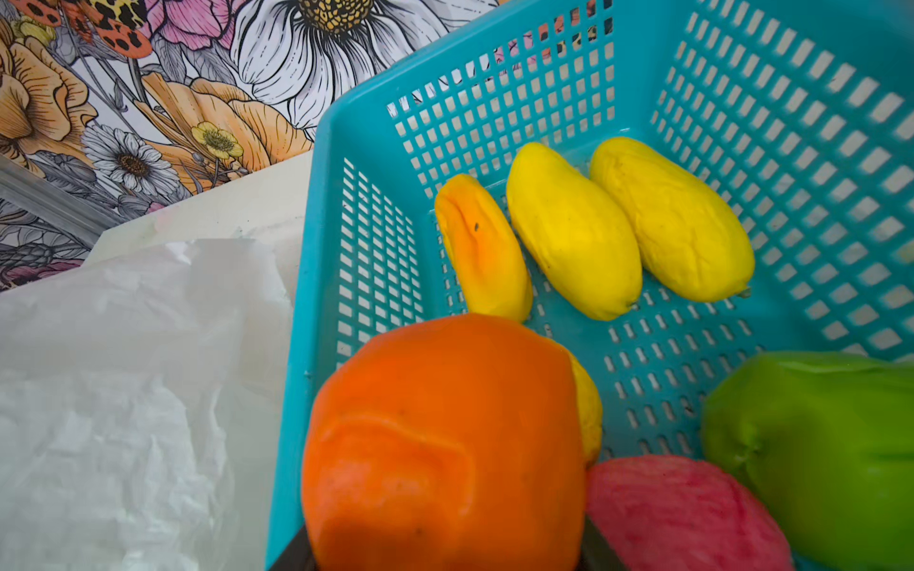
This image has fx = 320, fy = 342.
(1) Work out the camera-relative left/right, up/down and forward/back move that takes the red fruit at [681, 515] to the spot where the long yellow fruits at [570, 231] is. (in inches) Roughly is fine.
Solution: 1 to the left, 4 up and 3 forward
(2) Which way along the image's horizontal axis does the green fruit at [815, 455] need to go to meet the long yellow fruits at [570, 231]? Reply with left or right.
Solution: left
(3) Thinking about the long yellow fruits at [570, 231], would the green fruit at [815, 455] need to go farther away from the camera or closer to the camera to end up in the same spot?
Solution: farther
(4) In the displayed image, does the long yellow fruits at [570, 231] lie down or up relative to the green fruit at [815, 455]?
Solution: up
